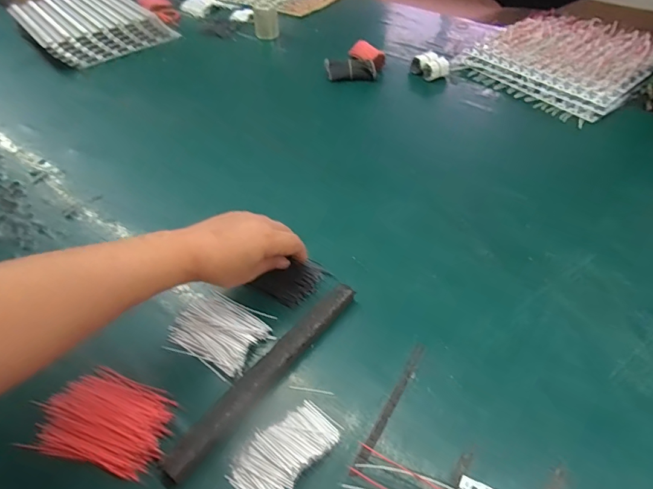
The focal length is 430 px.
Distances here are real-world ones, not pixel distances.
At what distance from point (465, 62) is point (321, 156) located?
1.337ft

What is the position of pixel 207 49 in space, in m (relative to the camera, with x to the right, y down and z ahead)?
(-0.277, -0.455, 1.008)

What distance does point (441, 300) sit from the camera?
1.535 ft

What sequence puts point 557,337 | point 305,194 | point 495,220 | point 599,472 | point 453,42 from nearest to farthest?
point 599,472, point 557,337, point 495,220, point 305,194, point 453,42

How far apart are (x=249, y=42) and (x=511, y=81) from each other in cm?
61.5

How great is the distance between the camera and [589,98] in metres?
0.768

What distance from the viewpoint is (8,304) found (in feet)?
0.955

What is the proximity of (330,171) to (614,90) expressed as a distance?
0.539 meters

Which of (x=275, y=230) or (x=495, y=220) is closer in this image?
(x=275, y=230)

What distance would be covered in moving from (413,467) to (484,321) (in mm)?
172

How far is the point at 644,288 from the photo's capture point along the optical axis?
47.2 centimetres

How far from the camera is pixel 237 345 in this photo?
0.418m

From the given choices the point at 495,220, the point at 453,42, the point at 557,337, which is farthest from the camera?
the point at 453,42

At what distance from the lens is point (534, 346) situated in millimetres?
423

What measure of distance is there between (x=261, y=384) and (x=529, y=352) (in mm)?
262

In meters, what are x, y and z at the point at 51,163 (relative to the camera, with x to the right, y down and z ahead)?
(-0.431, -0.126, 0.673)

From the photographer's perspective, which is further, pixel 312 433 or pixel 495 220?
pixel 495 220

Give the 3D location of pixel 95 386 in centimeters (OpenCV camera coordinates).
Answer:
(-21.1, 13.0, 38.9)

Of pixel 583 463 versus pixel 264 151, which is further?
pixel 264 151

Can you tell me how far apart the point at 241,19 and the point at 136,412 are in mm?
1079

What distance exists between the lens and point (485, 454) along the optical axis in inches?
13.87

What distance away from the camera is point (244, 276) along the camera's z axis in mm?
427

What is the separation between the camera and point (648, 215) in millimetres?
563
